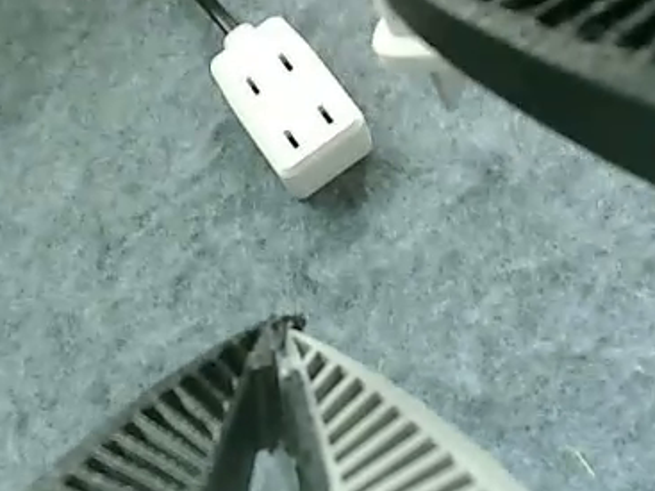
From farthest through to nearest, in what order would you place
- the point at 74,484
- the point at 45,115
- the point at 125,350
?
the point at 45,115 > the point at 125,350 > the point at 74,484

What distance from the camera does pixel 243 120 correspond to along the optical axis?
0.234 meters

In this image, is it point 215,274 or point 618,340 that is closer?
point 618,340

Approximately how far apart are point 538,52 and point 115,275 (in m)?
0.203

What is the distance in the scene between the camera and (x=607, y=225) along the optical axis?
22.1cm

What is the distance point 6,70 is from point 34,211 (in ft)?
0.191

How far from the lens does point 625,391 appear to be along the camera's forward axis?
0.684 ft

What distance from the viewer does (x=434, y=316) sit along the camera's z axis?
22.5 centimetres

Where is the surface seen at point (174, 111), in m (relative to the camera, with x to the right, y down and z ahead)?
(-0.051, -0.044, 0.264)

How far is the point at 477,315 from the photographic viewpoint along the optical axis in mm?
222

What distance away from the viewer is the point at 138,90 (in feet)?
0.884

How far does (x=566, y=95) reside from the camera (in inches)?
2.65

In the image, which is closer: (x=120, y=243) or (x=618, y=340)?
(x=618, y=340)

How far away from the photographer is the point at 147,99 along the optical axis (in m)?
0.267

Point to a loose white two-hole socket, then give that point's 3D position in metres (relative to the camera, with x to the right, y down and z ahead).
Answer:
[293, 104], at (-0.010, -0.041, 0.231)

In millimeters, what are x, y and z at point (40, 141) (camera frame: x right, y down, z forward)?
(-98, -35, 272)

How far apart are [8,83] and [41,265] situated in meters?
0.072

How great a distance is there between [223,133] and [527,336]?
11.3 centimetres
